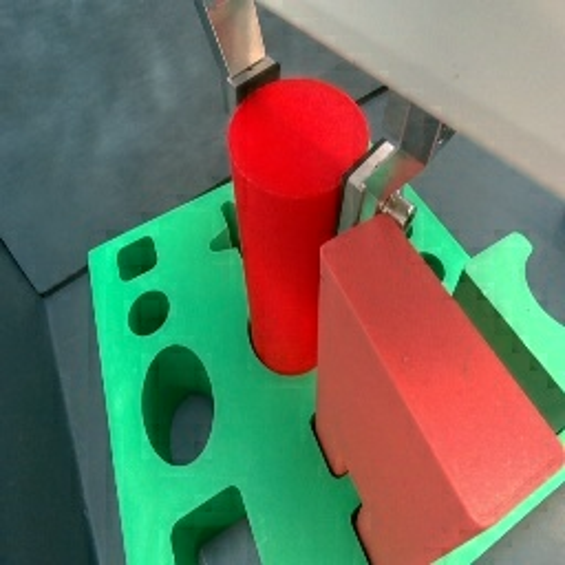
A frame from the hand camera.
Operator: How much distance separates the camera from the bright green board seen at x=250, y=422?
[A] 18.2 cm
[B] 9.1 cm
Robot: A
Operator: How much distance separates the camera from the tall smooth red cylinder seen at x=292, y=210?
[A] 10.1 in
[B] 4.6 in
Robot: B
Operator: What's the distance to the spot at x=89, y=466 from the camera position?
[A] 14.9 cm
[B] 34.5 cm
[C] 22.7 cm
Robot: C
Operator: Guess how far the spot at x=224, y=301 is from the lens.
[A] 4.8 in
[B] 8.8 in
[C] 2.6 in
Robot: B
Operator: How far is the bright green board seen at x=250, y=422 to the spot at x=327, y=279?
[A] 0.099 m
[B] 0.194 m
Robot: A
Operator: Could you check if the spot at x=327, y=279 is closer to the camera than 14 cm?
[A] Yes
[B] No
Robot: A
